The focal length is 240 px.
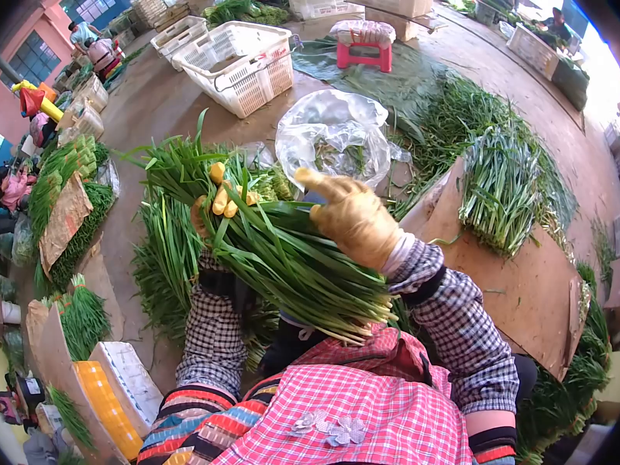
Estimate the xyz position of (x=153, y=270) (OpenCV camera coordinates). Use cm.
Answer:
(-44.2, 10.5, 56.1)

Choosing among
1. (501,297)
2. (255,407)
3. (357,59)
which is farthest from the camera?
(357,59)

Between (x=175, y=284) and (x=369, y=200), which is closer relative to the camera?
(x=369, y=200)

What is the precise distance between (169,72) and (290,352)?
2335 millimetres

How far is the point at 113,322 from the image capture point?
956 millimetres

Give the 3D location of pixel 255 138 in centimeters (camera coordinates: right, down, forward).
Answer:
(-27.8, -49.3, 115.2)

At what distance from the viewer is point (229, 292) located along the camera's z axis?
0.335 m

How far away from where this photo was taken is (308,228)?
33.4 centimetres

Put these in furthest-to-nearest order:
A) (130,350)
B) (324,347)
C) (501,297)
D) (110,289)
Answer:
(110,289)
(130,350)
(501,297)
(324,347)

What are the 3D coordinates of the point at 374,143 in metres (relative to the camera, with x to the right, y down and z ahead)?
(0.290, -0.400, 0.992)

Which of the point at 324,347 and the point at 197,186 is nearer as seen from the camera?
the point at 197,186

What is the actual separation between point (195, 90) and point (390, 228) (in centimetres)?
178.6

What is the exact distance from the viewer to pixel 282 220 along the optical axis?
0.326m

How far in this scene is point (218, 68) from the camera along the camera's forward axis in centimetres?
121.8

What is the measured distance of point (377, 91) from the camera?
1.165m

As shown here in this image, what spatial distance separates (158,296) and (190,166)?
0.477 m

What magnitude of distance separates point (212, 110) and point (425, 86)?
1.371m

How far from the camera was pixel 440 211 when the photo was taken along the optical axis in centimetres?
50.3

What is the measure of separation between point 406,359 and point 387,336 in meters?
0.058

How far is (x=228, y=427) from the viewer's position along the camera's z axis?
15.7cm

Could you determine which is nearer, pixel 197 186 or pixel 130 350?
pixel 197 186

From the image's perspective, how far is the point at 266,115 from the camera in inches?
46.12

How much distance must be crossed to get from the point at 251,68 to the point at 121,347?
4.893ft
